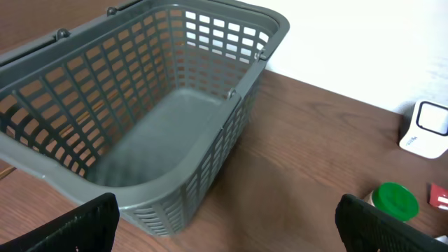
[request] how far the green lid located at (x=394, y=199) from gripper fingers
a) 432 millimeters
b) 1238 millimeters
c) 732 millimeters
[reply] a
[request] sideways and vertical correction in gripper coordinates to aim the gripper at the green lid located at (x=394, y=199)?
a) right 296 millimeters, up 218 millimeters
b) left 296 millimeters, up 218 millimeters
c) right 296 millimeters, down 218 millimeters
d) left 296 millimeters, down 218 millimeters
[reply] c
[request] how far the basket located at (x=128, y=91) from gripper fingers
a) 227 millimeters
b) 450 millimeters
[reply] b
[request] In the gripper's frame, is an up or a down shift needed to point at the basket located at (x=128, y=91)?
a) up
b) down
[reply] b
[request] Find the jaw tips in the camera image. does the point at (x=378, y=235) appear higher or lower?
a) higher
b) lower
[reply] b
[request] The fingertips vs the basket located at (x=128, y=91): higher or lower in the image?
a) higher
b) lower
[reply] b
